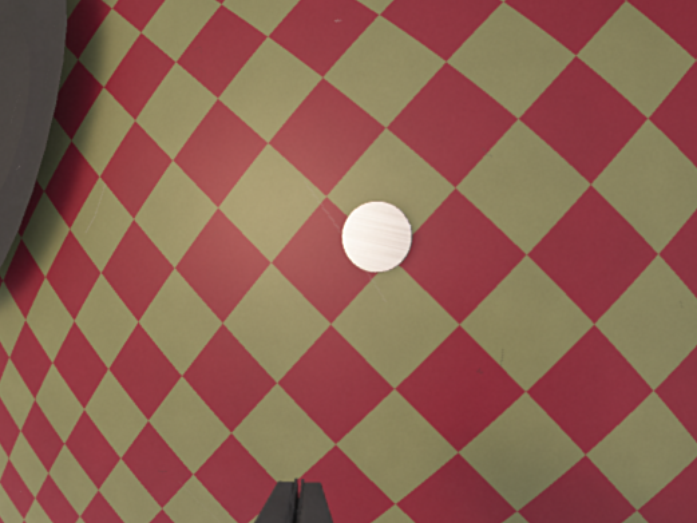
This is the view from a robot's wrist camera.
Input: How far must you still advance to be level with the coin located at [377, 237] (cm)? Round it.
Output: 7
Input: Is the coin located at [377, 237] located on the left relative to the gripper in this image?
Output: No
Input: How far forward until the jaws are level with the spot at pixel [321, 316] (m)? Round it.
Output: 0.07
